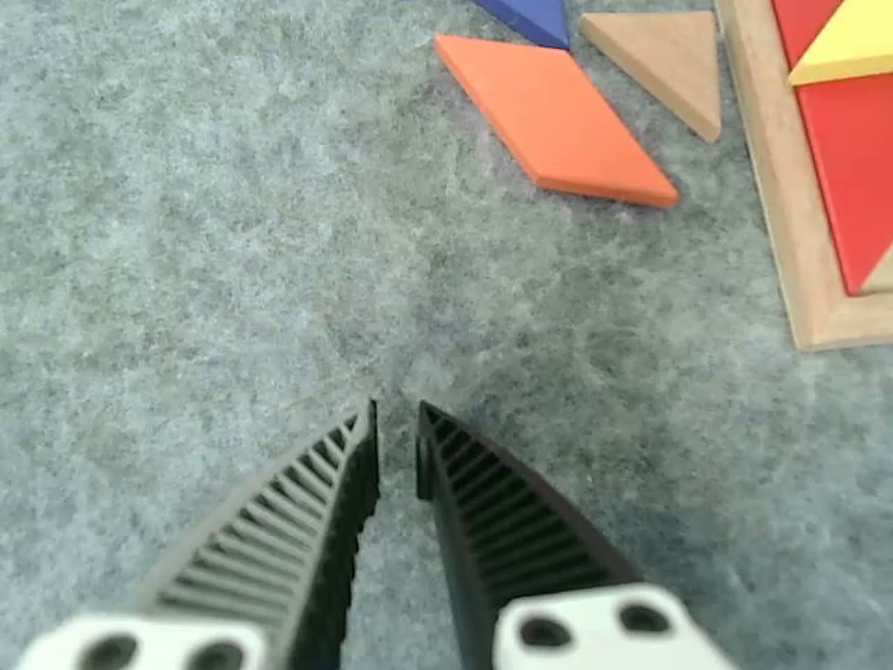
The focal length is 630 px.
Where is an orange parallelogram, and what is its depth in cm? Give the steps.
Location: (557, 117)
Opposite edges: (512, 154), (595, 88)
Size in pixels = sqrt((595 - 512)^2 + (154 - 88)^2) = 106 px
True size ≈ 2.6 cm
Depth = focal length * true size / size in pixels = 630 * 2.6 / 106 = 15.5 cm
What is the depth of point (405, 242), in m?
0.156
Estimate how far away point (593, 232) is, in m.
0.154
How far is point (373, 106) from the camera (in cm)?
16.5
